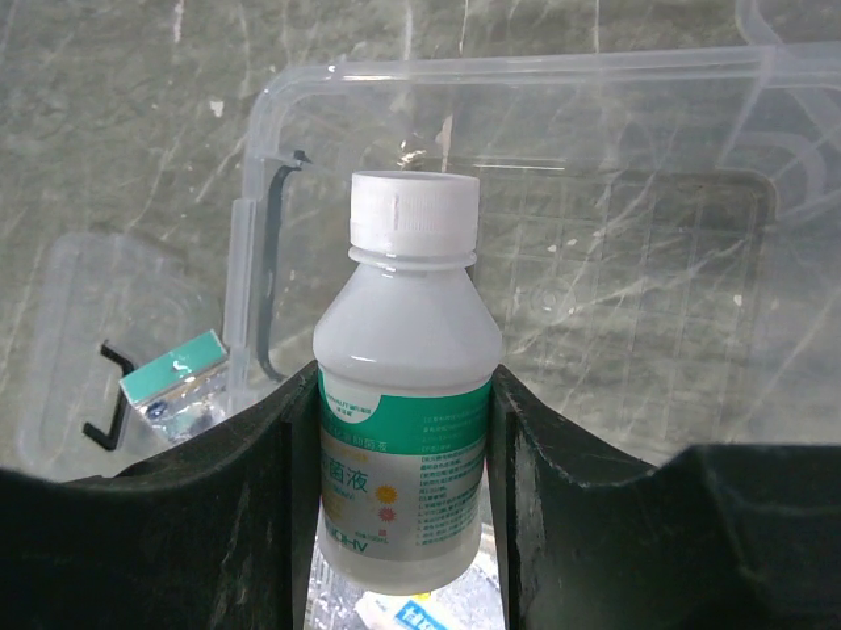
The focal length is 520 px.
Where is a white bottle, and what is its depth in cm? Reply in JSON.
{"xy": [408, 344], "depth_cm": 10.4}
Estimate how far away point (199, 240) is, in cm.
37.9
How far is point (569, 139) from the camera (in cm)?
27.4
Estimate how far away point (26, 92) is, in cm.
44.7
